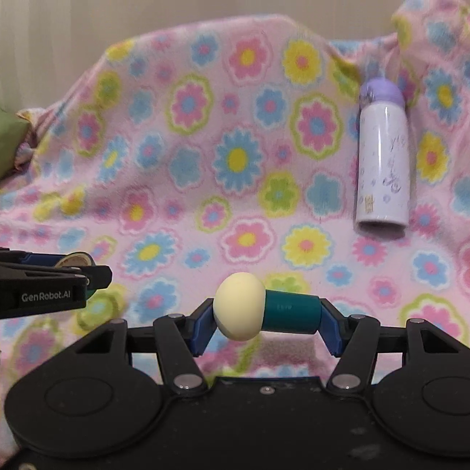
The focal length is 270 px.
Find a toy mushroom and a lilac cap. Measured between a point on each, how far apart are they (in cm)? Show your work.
Toy mushroom: at (261, 310), depth ≈ 12.0 cm
Lilac cap: at (386, 91), depth ≈ 28.2 cm
Gap in the image plane ≈ 26.7 cm
Depth gap = 28.2 - 12.0 = 16.2 cm
Distance = √(gap in the image plane² + depth gap²) = √(26.7² + 16.2²) = 31.2 cm
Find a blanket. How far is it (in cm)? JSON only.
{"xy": [189, 180], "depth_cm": 33.2}
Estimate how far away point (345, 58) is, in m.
0.297
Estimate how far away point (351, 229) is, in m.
0.309
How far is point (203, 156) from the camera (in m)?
0.324
